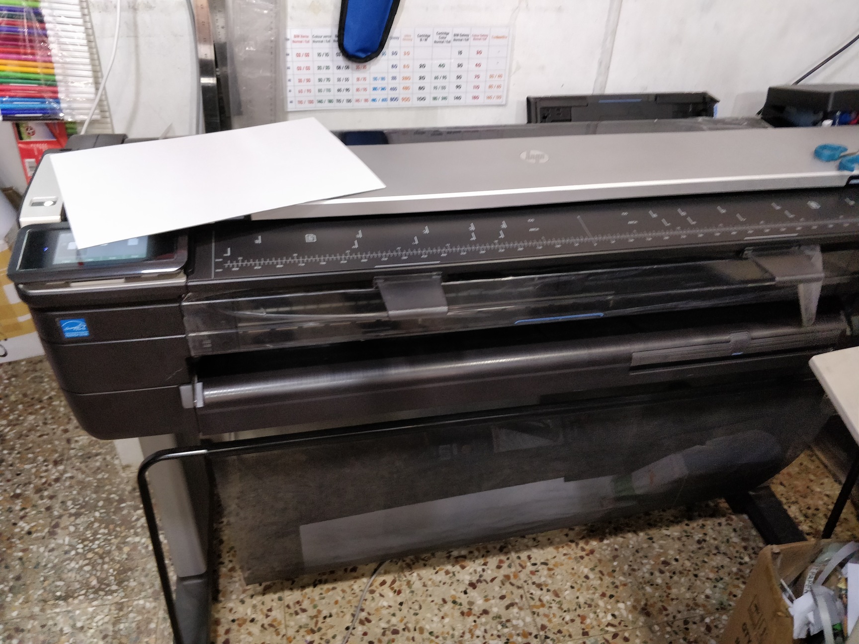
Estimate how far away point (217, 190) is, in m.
0.802
